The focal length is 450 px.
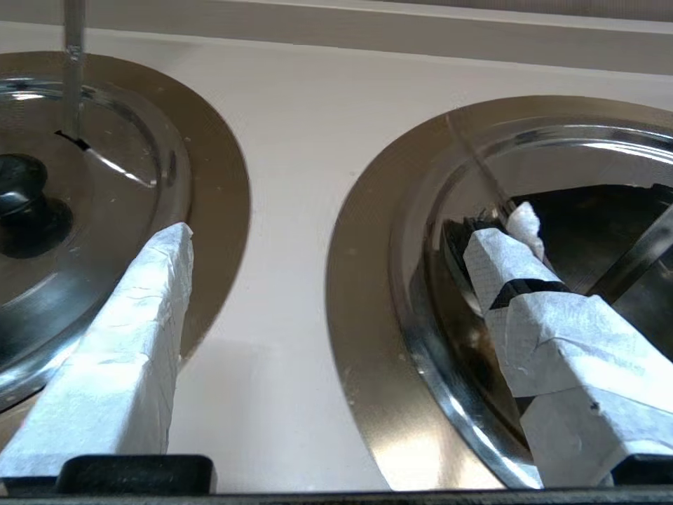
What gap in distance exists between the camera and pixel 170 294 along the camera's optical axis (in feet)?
0.308

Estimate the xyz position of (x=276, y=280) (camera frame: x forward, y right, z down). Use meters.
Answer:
(0.216, -0.029, 0.014)

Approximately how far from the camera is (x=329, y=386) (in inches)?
7.56

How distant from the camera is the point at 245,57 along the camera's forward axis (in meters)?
0.327

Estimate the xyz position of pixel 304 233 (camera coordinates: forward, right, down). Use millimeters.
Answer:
(237, -17, -10)

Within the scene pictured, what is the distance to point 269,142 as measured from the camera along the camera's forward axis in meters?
0.278

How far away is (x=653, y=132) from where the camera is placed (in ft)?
0.955

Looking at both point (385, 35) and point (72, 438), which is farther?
point (385, 35)

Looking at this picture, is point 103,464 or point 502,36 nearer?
point 103,464

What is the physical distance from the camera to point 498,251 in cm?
11.0

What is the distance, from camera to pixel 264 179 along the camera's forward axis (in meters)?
0.259

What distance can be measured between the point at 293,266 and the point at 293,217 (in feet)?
0.111

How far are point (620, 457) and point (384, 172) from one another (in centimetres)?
20.7

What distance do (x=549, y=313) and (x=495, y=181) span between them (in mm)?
192

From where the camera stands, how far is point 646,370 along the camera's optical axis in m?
0.077

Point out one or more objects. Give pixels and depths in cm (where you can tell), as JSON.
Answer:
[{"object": "stainless lid", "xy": [573, 158], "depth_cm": 28.2}, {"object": "countertop well", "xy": [363, 295]}]

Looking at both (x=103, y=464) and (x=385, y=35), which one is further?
(x=385, y=35)

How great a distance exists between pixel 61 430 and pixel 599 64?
0.393 m
